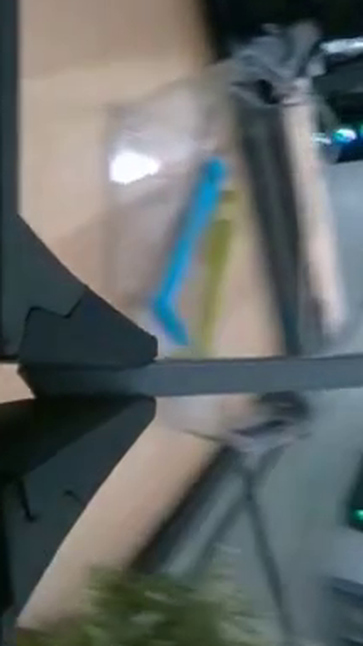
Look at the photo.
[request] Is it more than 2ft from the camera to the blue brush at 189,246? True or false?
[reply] false
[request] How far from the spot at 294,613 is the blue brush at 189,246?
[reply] around 9ft
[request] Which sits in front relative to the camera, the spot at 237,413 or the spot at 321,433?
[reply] the spot at 237,413
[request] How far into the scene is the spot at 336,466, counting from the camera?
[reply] around 10ft
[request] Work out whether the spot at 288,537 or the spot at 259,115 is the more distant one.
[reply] the spot at 288,537
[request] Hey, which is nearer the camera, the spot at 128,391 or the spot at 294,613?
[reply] the spot at 128,391
